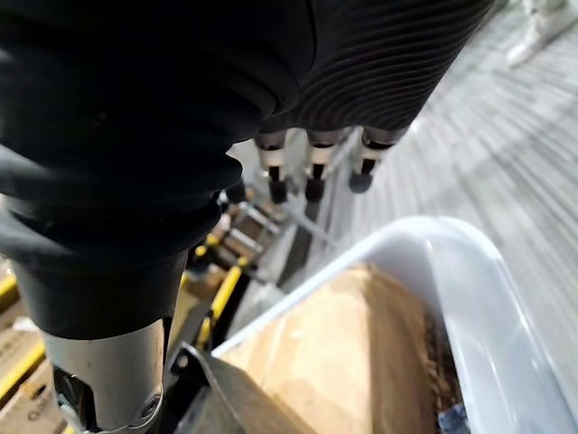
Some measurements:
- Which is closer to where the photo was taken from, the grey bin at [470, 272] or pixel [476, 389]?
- Pixel [476, 389] is in front.
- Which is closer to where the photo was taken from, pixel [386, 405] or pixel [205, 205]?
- Pixel [205, 205] is in front.
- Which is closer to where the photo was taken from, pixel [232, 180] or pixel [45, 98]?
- Pixel [45, 98] is in front.
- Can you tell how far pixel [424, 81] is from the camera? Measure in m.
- Estimated at 0.071 m.
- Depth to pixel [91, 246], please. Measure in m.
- Pixel [91, 246] sits about 0.052 m away.
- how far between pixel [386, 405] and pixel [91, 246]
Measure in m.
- Around 0.107 m.
